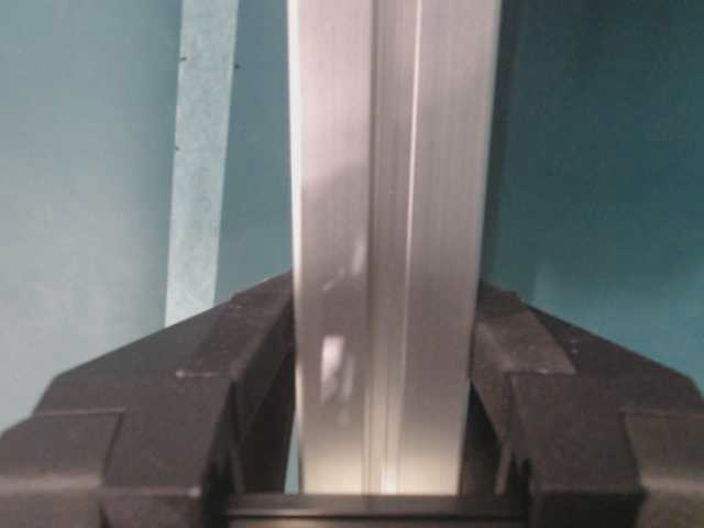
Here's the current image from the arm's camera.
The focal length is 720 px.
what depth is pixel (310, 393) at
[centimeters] Looks like 12.2 centimeters.
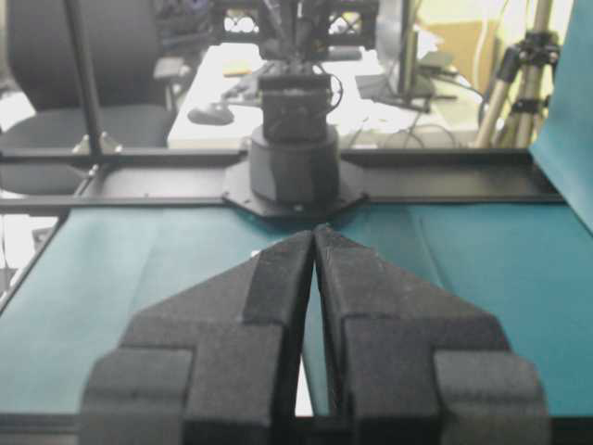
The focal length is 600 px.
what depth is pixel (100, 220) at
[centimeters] Looks like 77.6 centimeters.
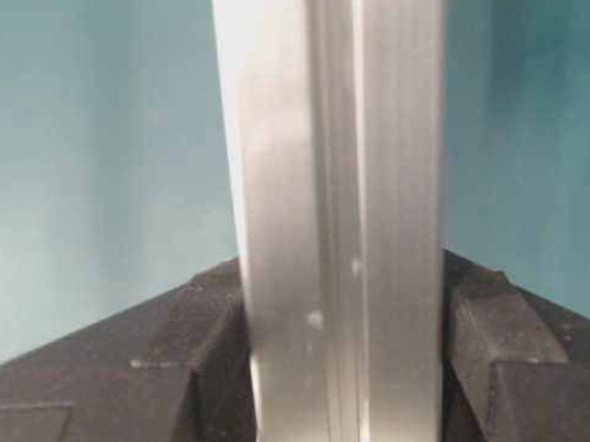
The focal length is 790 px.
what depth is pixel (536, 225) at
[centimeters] Looks like 32.4 centimeters.
